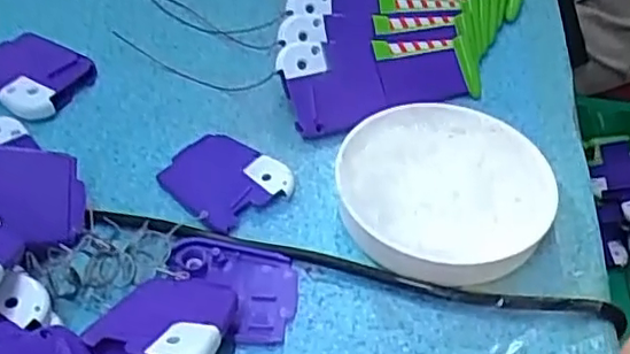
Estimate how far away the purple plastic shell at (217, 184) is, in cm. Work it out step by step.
Edges: (157, 175), (294, 188)
Actual span ≈ 7.1 cm
Apparent span = √((294 - 157)² + (188 - 175)²) = 138 px
Focal length ≈ 700 px
Distance = focal length · actual span / apparent span = 700 · 7.1 / 138 = 36.0 cm
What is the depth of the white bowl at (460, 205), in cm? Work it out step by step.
Edges: (337, 193), (558, 193)
Actual span ≈ 11.2 cm
Apparent span = 558 - 337 = 221 px
Distance = focal length · actual span / apparent span = 700 · 11.2 / 221 = 35.5 cm
